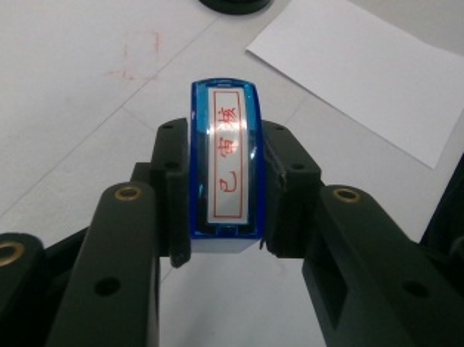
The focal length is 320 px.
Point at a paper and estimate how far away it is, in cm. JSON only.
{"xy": [392, 80], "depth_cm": 23.5}
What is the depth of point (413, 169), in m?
0.210
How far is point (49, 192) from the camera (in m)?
0.184
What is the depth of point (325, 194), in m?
0.081
